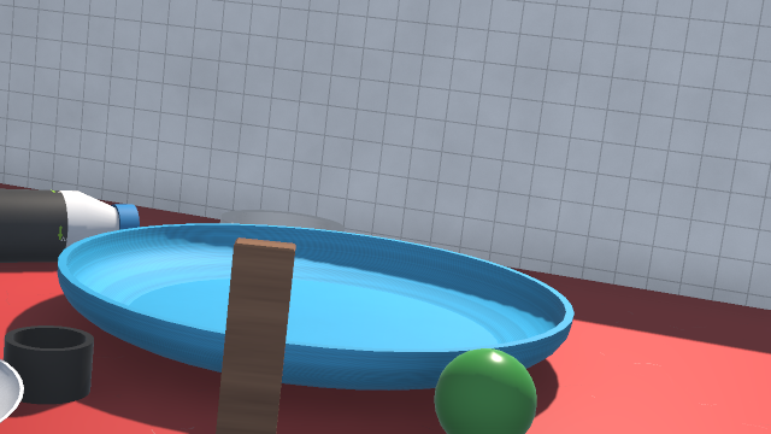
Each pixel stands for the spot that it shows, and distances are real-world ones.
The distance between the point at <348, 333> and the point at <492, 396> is 167 mm.
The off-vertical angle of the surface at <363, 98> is 0 deg.
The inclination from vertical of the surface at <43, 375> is 0 deg.
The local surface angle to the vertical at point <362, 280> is 70 deg.
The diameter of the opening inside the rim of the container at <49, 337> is 30 mm.
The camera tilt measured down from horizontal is 9 deg.
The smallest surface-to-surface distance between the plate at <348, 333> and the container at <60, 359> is 14 mm.
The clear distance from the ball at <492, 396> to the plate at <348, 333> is 7 mm.
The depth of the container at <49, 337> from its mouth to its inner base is 19 mm.
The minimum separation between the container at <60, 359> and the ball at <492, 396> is 148 mm.
